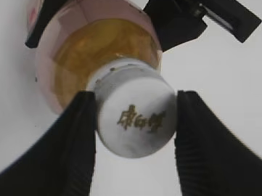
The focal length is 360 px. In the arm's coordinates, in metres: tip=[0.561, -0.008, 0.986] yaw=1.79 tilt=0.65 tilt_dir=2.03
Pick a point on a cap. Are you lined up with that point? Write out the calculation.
Cap: at (135, 119)
Where the gripper would land if it went straight down: (137, 121)
Gap right in the picture ≈ -0.005 m
Gap up in the picture ≈ 0.004 m
Picture right, in the arm's axes = (cos(yaw), sin(yaw)) = (cos(1.79), sin(1.79)) = (-0.217, 0.976)
Picture up, in the arm's axes = (-sin(yaw), cos(yaw)) = (-0.976, -0.217)
Move = gap right × picture right + gap up × picture up = -0.005 × (-0.217, 0.976) + 0.004 × (-0.976, -0.217) = (-0.003, -0.006) m
Goal = tip + move = (0.561, -0.008) + (-0.003, -0.006) = (0.558, -0.014) m
Length of the move = √((-0.003)² + (-0.006)²) = 0.007 m
Lined up (within 0.02 m)? 0.007 < 0.02, so yes
